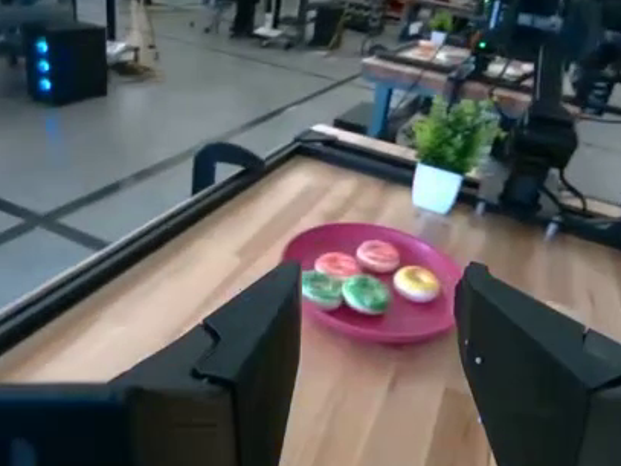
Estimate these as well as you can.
A grasp on the green-iced donut at (363,289) requires a jaw opening of about 5 cm.
From the viewpoint of this photo, the red plate is 48 cm away.
The green-iced donut at (363,289) has a depth from the camera of 48 cm.
